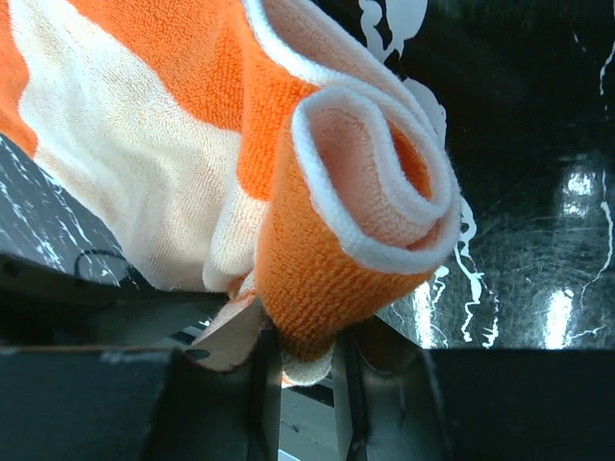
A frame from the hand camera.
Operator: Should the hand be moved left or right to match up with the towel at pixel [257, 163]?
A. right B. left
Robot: B
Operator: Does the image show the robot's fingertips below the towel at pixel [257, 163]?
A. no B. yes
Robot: B
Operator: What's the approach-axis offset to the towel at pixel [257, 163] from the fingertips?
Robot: 17 millimetres
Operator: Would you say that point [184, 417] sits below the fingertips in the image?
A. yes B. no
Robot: A
